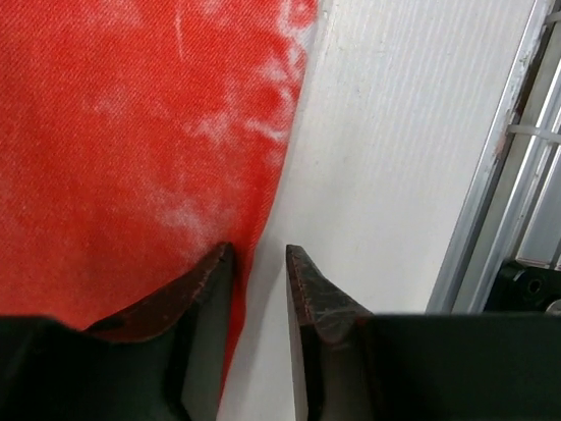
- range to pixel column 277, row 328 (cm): 17
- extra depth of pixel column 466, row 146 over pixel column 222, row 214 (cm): 3
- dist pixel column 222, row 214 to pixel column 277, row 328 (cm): 6
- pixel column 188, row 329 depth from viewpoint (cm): 8
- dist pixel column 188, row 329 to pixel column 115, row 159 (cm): 8
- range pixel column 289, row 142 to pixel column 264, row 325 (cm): 8
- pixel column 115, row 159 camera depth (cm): 13
